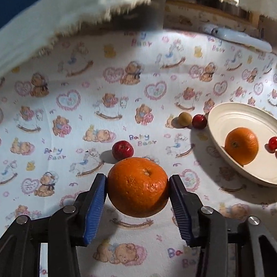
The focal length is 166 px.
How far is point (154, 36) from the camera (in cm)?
19.3
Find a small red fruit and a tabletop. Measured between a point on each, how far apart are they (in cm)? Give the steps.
Small red fruit: pixel (123, 148), depth ≈ 20.5 cm
Tabletop: pixel (131, 241), depth ≈ 13.6 cm
Gap in the image plane ≈ 8.5 cm
Depth gap = 20.5 - 13.6 = 6.9 cm
Straight-line distance = √(gap in the image plane² + depth gap²) = √(8.5² + 6.9²) = 10.9 cm
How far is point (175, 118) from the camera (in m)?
0.276
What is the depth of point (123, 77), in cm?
22.1
